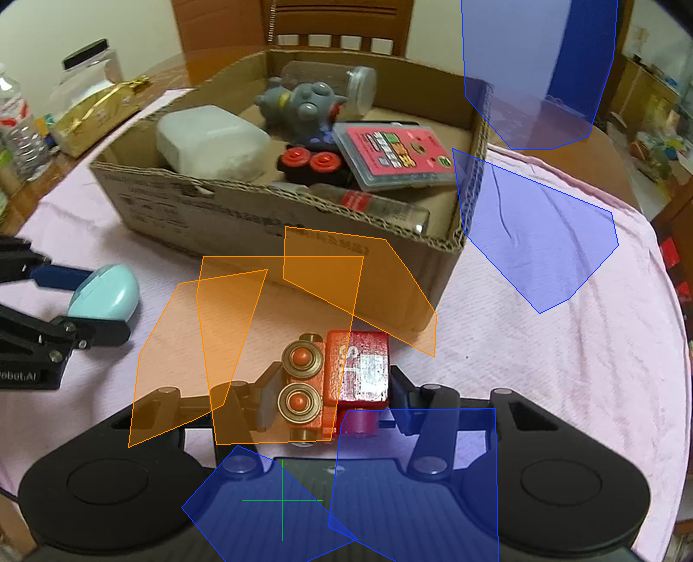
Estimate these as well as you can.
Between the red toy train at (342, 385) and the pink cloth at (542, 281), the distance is 168 millimetres.
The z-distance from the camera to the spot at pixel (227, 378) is 170 millimetres.
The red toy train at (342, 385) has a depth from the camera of 123 millimetres.
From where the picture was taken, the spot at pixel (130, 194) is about 177 millimetres away.
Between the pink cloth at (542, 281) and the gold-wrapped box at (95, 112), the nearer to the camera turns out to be the pink cloth.
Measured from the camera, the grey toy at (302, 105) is 233 millimetres away.
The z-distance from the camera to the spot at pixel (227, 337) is 183 millimetres.
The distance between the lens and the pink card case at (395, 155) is 193 millimetres.
